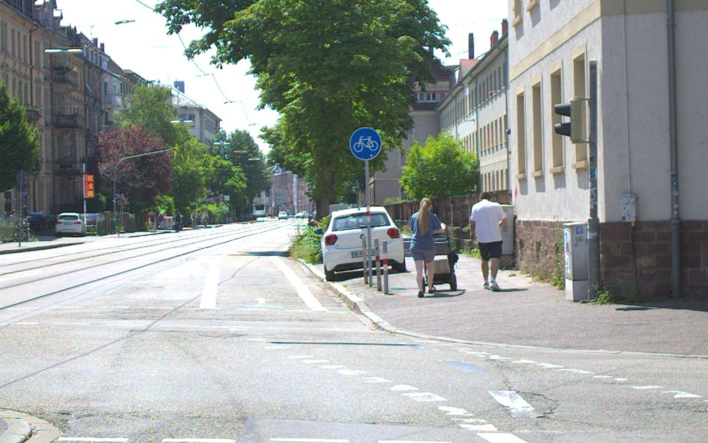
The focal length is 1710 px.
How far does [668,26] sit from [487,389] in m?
10.1

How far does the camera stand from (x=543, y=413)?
13.0 meters

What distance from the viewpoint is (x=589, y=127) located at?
920 inches

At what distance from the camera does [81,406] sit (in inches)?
502

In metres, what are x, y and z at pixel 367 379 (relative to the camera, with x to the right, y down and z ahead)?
(0.12, 1.39, 15.16)

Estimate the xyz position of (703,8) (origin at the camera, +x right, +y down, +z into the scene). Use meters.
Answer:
(4.65, -2.82, 22.91)

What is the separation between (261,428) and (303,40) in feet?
134

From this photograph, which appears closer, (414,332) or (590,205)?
(414,332)

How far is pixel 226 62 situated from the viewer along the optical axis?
66.0m

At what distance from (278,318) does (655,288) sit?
17.2ft

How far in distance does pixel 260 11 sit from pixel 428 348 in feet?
132

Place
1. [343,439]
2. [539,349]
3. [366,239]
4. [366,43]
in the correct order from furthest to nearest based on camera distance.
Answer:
1. [366,43]
2. [366,239]
3. [539,349]
4. [343,439]

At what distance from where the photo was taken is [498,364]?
671 inches

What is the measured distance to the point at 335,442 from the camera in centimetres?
1113

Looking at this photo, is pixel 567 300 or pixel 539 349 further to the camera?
pixel 567 300

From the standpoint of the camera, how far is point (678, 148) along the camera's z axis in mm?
23025

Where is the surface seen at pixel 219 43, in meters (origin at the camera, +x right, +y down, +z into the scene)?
(-5.04, -6.63, 64.40)

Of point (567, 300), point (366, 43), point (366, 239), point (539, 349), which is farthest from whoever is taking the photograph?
point (366, 43)

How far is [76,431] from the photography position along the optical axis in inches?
459

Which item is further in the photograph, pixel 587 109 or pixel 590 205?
pixel 590 205

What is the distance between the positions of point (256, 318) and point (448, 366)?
8076 millimetres

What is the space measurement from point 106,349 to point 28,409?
6052 mm

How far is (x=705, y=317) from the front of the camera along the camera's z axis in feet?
69.6
